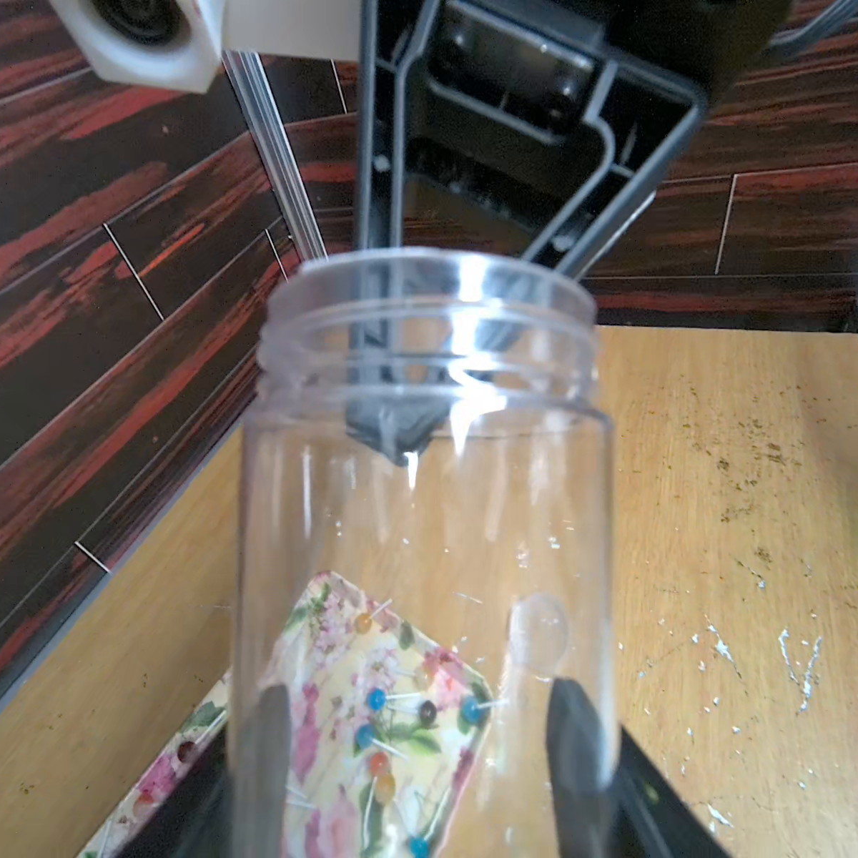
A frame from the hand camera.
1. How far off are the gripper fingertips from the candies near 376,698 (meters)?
That's about 0.043 m.
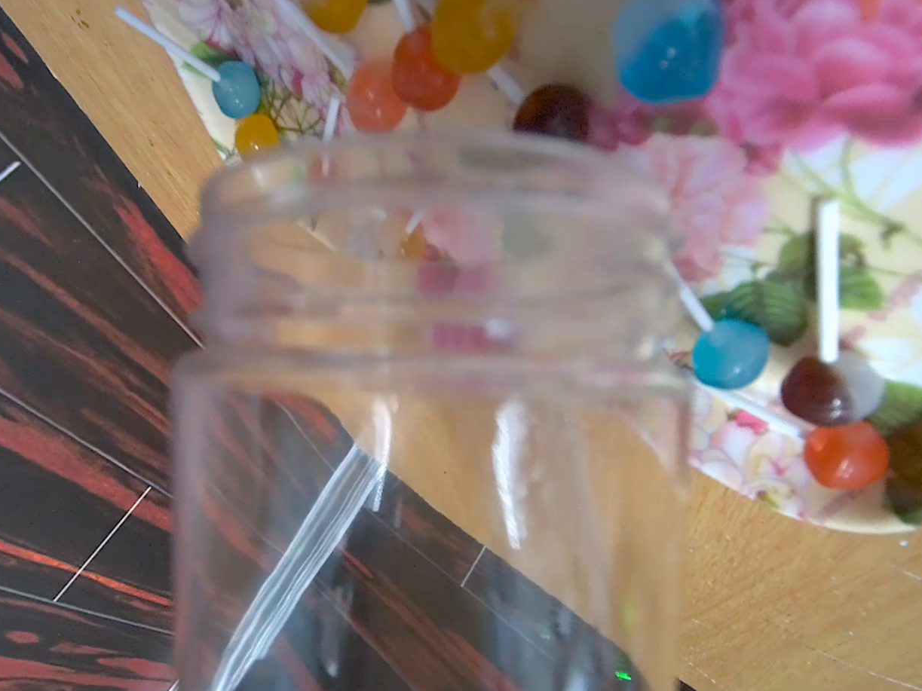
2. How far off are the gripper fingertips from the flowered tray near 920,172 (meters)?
That's about 0.108 m.
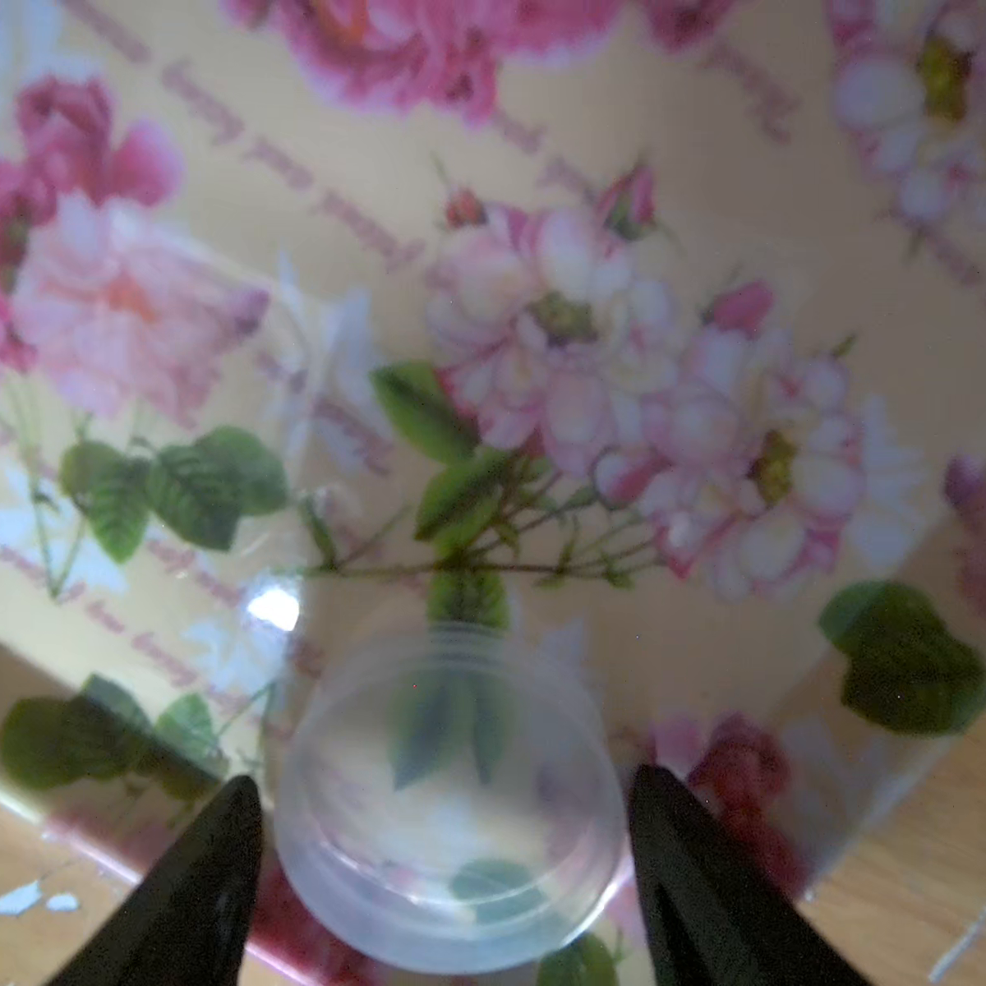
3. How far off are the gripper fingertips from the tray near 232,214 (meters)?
That's about 0.093 m.
